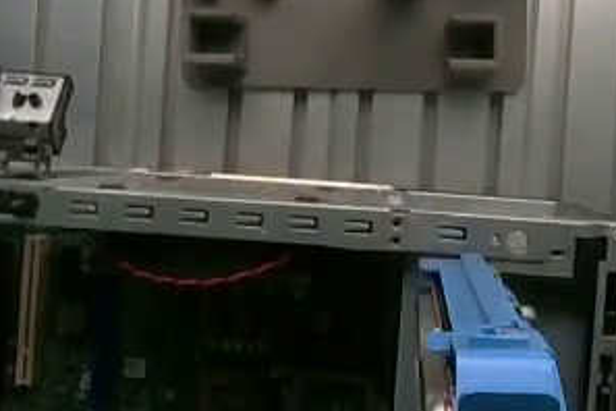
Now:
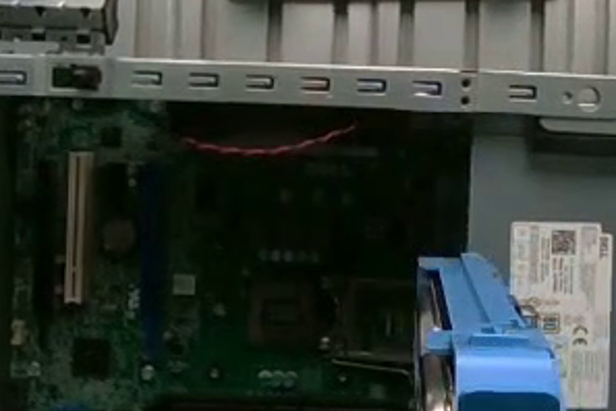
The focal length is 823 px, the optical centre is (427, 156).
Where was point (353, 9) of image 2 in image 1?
[313, 97]
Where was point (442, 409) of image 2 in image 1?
on the gripper
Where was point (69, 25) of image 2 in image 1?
[17, 136]
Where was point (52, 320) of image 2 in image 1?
[4, 400]
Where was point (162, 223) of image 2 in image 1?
[115, 306]
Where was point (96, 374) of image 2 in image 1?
out of view
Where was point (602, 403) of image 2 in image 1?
out of view
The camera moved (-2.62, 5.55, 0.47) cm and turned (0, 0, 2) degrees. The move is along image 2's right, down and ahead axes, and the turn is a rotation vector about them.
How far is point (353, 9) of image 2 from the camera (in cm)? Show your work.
In image 1: (313, 97)
Lens distortion: small
Without the rotation = (313, 97) rotated by (0, 0, -2) degrees = (311, 101)
Shift in y = 101 - 9 = 92 px
Pixels from centre = 101 - 156 = -55 px
Depth = (focal length × move down - pixels from centre × move ahead) / shift = (823 × 5.55 - (-55) × 0.47) / 92 = (4567.65 - (-25.85)) / 92 = 4593.5 / 92 = 49.9 cm
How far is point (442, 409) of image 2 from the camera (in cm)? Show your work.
In image 1: it moves with the camera, so can't triangulate
Depth ≈ 14.9 cm
